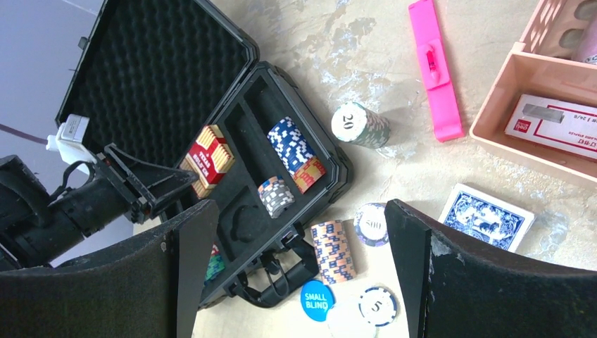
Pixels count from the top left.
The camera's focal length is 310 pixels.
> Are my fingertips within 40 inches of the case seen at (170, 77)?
yes
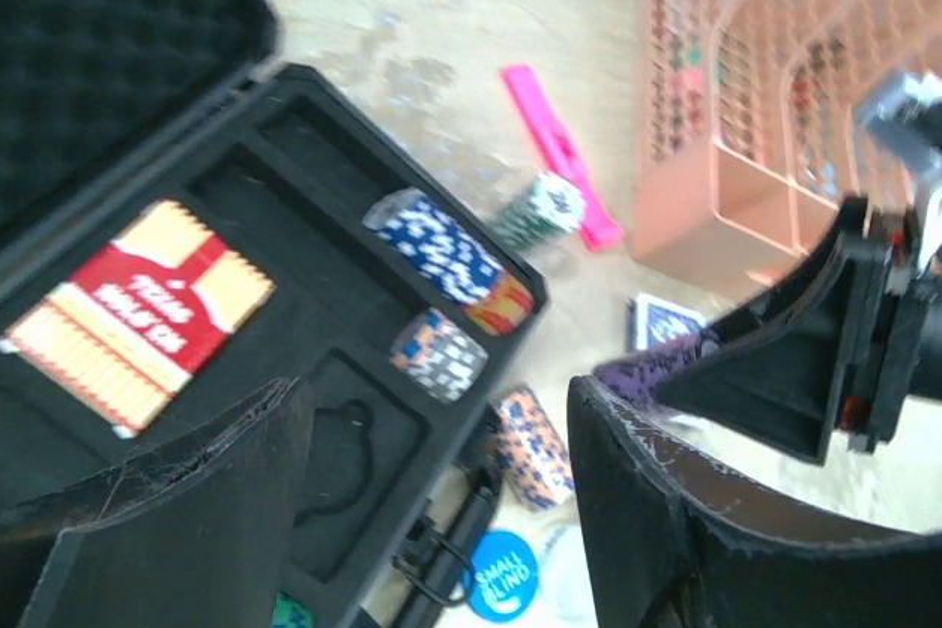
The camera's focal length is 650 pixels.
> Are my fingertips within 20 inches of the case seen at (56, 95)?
yes
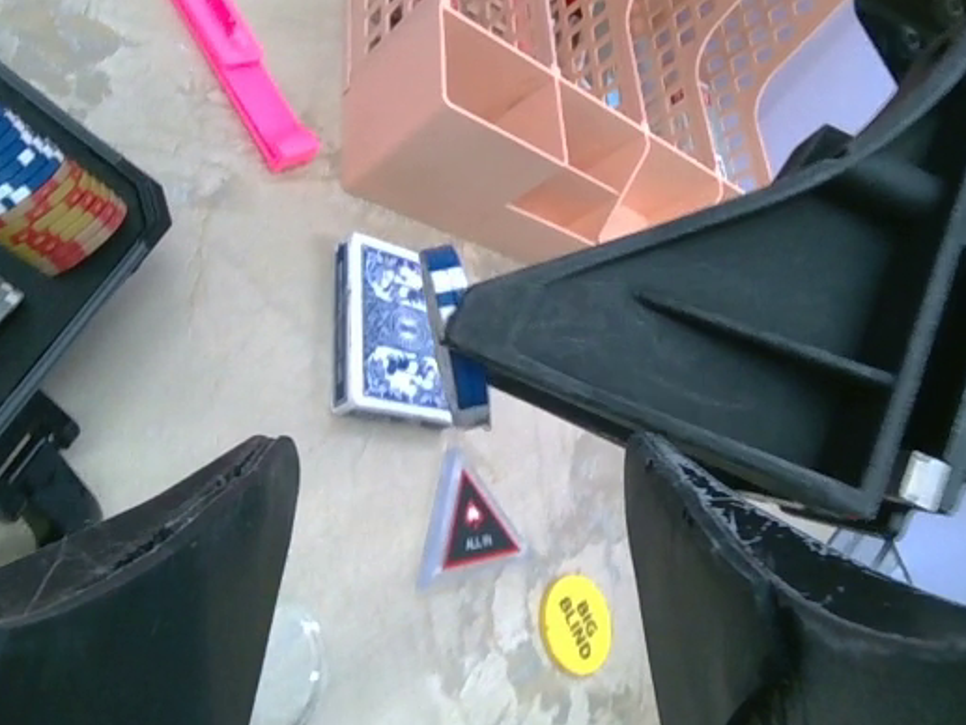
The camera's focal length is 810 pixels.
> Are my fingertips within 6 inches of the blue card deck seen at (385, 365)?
no
